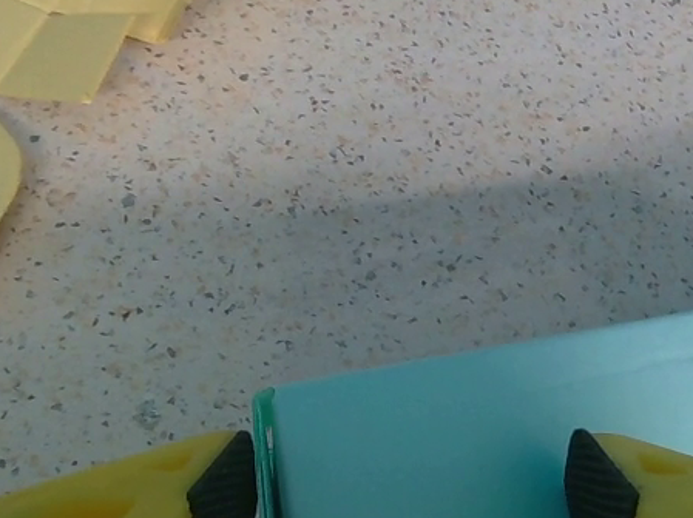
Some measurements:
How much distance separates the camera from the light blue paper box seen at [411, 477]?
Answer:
90 mm
